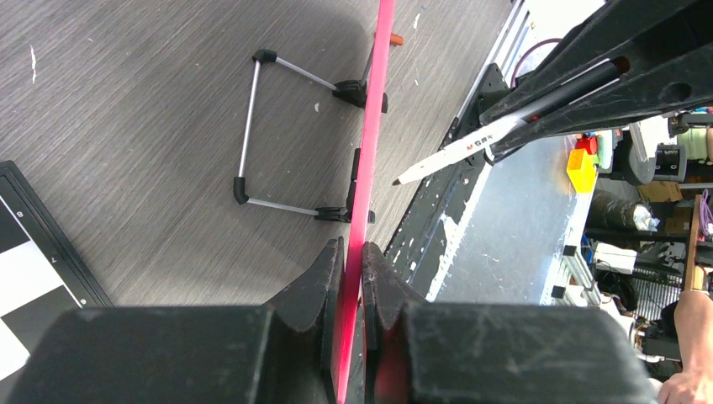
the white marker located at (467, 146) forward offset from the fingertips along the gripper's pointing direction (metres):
0.06
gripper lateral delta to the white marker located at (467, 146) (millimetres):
60 right
